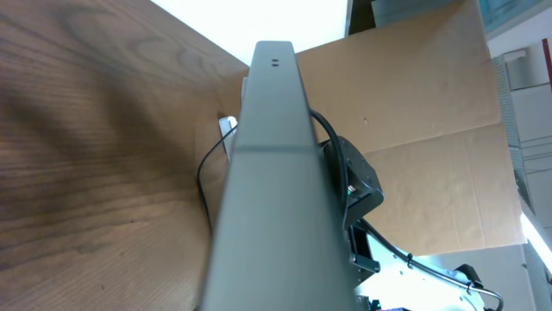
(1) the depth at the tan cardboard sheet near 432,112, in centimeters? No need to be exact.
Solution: Around 94 cm.
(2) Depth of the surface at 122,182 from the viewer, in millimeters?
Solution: That's 336 mm.
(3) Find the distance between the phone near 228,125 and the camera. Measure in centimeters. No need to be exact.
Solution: 65 cm from the camera.
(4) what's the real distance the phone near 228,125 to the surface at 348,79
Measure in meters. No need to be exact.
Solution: It comes to 0.54 m.
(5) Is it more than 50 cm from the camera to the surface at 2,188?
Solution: Nope.
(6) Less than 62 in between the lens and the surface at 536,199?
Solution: Nope.
